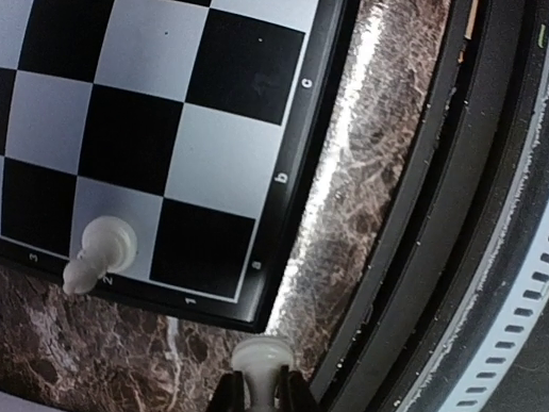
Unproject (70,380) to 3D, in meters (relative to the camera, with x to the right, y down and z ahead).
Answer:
(-0.102, 0.090, 0.152)

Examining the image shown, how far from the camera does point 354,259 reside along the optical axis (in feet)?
0.485

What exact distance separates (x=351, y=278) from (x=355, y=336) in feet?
0.114

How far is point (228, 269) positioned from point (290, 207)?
3.1 cm

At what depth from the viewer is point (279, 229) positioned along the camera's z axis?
0.123 meters

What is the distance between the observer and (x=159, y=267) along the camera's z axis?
12.2cm

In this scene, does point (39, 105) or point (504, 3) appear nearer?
point (39, 105)

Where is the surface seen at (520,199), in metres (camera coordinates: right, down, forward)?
(0.117, -0.002, 0.147)

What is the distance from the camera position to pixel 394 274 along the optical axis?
15.4 centimetres

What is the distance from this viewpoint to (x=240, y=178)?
117 mm

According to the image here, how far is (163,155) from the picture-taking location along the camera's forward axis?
11.2 centimetres

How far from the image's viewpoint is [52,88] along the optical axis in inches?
4.00

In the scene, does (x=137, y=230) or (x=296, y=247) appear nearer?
(x=137, y=230)

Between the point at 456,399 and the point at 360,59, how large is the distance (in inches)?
7.62

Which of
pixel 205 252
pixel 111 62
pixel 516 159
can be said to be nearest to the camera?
pixel 111 62

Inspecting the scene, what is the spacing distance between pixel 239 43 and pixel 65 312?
13.4 centimetres

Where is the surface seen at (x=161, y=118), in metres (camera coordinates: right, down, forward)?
(-0.036, -0.027, 0.109)

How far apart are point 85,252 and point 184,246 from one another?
0.034m

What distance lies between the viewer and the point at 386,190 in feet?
0.464

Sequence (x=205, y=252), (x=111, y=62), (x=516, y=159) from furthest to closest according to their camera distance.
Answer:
1. (x=516, y=159)
2. (x=205, y=252)
3. (x=111, y=62)

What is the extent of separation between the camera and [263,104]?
0.365 ft

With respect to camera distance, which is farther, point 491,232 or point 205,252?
point 491,232

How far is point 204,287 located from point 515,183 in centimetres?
14.4
